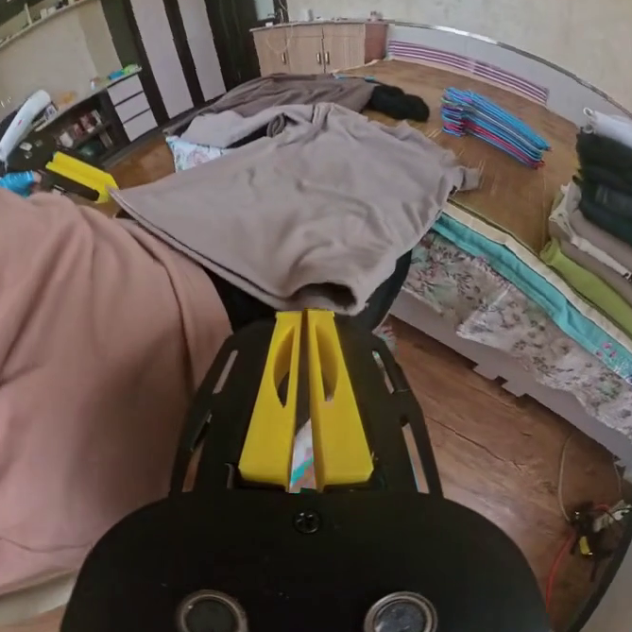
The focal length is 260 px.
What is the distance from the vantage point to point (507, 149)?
63.4 cm

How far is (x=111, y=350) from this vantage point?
5.71 inches

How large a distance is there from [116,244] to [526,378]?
3.495 feet

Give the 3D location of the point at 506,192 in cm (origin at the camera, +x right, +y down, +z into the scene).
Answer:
(48.9, -31.1, 52.5)

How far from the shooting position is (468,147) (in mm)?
639

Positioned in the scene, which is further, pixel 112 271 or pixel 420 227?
pixel 420 227

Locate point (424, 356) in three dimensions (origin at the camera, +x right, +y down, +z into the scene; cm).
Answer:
(41.7, 15.6, 95.7)

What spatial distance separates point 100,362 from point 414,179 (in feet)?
1.85

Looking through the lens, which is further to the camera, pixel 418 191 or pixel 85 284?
pixel 418 191

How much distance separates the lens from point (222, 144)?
0.71 meters

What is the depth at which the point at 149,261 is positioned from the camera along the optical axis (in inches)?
7.97

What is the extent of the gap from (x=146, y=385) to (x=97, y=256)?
0.12 metres

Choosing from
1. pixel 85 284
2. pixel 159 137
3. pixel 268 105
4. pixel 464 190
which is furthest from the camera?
pixel 159 137

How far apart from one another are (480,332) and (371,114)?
2.603 ft

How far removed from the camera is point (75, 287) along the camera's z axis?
0.463ft

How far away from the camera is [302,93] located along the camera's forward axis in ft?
2.73

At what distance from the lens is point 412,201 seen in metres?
0.43

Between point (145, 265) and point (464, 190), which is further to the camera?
point (464, 190)

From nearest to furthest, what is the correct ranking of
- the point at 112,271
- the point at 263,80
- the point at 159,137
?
the point at 112,271 → the point at 263,80 → the point at 159,137

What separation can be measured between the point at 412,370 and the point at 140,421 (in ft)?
3.06

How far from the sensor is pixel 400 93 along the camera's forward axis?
799mm

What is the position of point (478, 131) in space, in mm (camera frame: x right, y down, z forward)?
(567, -629, 675)

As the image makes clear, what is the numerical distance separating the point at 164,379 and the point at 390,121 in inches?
37.76
